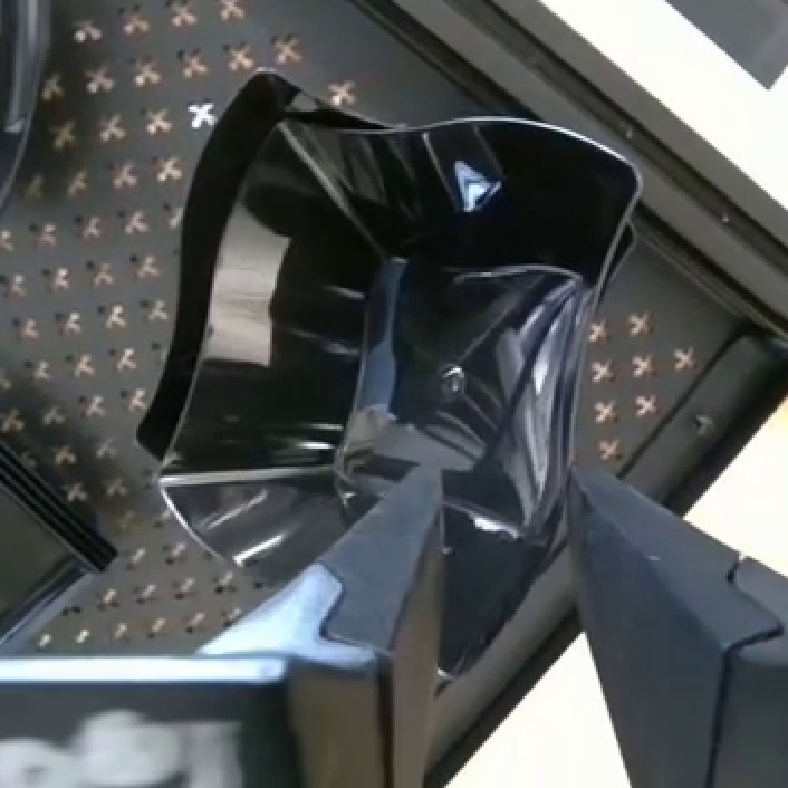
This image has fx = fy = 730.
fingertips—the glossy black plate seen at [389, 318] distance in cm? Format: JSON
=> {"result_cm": 6.4}
